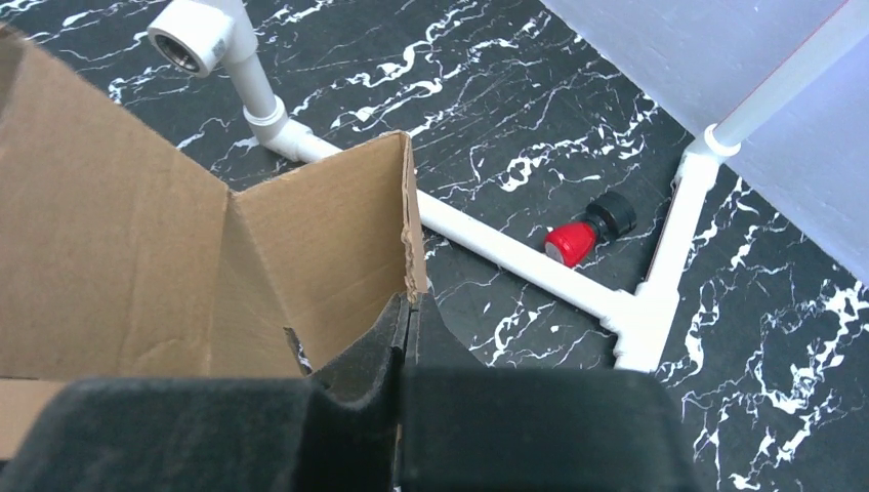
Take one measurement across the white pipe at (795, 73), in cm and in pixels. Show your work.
Actual size ≈ 2.4 cm
Edge pixels: (783, 61), (807, 85)
Size in pixels = √((807 - 783)² + (85 - 61)²) = 34 px
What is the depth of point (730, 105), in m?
0.416
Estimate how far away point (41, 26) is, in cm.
44.8
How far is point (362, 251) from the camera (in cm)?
21.3
